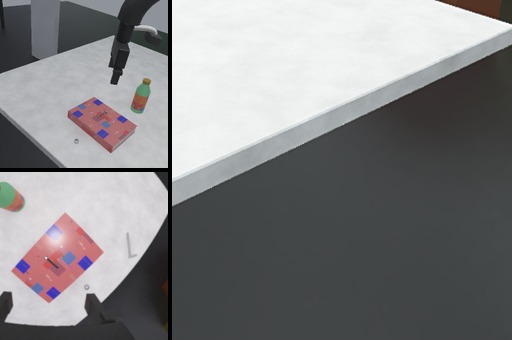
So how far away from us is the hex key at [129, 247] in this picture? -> About 369 millimeters
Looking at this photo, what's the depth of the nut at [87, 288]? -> About 371 millimeters
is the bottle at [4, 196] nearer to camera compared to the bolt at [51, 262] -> Yep
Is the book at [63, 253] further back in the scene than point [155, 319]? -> Nope
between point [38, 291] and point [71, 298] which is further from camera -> Point [71, 298]
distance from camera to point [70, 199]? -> About 308 millimeters
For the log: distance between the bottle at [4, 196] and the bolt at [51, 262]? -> About 186 millimeters
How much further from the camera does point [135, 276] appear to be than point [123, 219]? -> About 1074 millimeters
